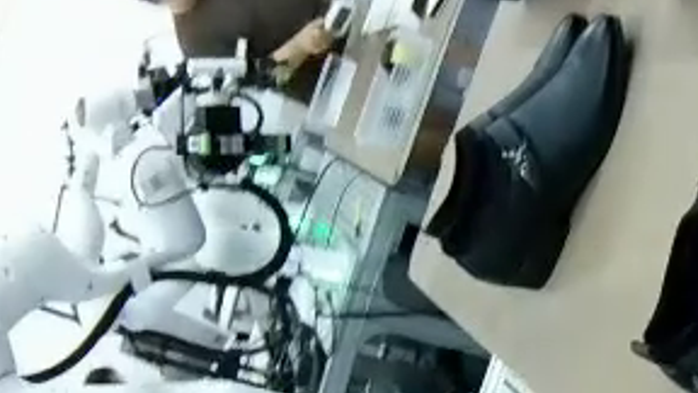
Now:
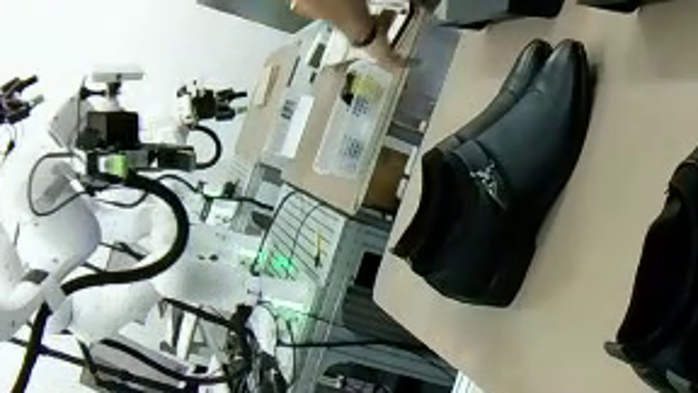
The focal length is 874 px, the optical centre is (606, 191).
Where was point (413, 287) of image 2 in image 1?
[444, 266]
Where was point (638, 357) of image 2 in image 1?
[665, 359]
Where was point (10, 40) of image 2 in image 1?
[52, 9]
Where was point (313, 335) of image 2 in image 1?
[353, 306]
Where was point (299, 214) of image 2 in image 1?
[341, 182]
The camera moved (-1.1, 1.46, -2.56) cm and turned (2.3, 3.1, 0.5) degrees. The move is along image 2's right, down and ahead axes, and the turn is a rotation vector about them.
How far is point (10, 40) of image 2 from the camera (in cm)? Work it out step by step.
In image 1: (52, 9)
Lens distortion: too large to triangulate
Depth by eye ≈ 382.8 cm
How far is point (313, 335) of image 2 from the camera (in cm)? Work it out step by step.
In image 1: (353, 306)
Lens distortion: too large to triangulate
Depth by eye ≈ 210.2 cm
